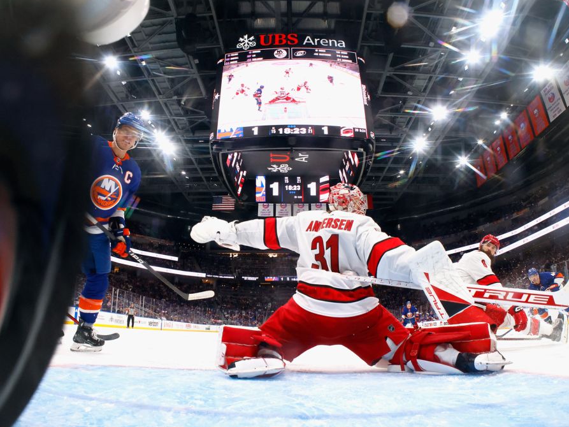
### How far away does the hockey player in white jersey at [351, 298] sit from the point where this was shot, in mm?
1999 mm

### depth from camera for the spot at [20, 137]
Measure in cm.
81.5 cm

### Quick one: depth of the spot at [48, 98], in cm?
85.2 cm

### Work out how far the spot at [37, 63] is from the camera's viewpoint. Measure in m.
0.850 m

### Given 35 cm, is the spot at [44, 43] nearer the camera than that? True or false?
False

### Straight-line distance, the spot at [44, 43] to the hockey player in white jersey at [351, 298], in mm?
1507 mm

